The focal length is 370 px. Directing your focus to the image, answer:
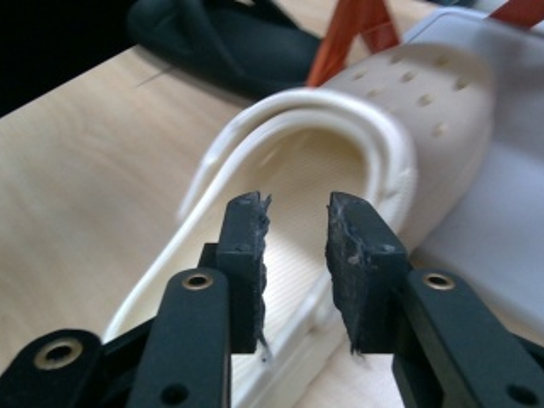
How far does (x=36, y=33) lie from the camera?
0.40m

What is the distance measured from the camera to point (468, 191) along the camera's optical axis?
0.765 ft

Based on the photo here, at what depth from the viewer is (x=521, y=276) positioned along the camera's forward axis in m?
0.20

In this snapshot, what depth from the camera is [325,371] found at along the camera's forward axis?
188mm

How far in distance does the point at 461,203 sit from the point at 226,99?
0.21 metres

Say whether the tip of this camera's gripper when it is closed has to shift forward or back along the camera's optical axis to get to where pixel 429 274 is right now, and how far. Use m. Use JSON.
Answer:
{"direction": "back", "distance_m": 0.039}

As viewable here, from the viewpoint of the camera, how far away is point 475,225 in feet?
0.72

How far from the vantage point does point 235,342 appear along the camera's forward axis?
0.08 metres

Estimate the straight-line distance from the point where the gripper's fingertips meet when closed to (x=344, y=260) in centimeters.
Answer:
2.8

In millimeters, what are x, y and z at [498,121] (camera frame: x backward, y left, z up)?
(-266, -162, 59)

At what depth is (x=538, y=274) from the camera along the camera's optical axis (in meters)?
0.20

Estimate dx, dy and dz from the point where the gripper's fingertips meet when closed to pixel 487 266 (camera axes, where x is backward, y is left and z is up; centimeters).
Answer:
(-9.0, -11.0, -2.8)

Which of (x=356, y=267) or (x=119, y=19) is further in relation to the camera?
(x=119, y=19)

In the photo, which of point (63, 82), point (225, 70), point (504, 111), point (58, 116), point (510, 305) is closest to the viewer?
point (510, 305)

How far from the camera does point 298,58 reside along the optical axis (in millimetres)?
303

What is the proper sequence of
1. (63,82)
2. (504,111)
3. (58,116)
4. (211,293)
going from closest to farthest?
(211,293) < (504,111) < (58,116) < (63,82)

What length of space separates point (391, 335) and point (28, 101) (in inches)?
17.37

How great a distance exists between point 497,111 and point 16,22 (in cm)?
46.6

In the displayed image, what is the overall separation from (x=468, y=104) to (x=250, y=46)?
7.56 inches

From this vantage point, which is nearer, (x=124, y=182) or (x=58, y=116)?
(x=124, y=182)

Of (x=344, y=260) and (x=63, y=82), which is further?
(x=63, y=82)

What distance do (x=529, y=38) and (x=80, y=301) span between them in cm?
40.8

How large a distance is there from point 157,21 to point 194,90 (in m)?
0.10

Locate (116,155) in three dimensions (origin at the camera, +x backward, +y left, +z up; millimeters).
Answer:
(-302, 129, 40)

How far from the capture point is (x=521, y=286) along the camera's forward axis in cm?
19.4

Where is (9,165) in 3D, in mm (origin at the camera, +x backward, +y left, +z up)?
(-310, 225, 33)

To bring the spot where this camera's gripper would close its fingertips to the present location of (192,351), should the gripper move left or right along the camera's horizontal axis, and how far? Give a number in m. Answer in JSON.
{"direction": "left", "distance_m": 0.019}
